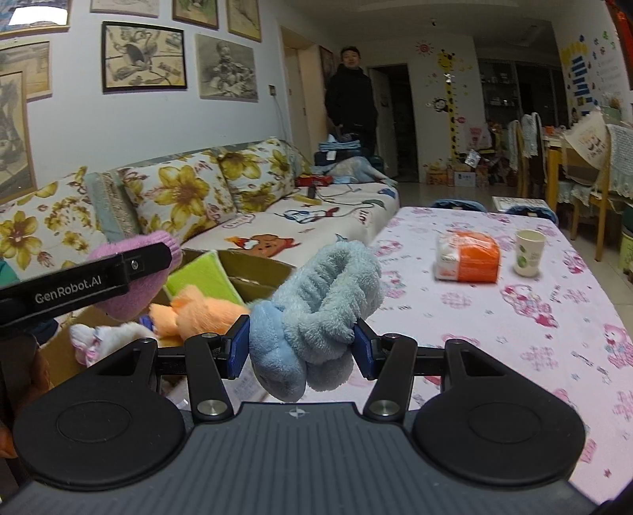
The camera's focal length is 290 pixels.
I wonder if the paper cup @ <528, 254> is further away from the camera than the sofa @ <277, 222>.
no
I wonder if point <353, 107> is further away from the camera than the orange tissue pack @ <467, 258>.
yes
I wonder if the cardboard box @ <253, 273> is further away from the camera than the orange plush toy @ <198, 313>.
yes
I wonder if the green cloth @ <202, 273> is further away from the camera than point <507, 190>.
no
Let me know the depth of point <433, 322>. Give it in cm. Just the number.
37.9
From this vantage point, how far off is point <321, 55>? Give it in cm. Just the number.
269.3
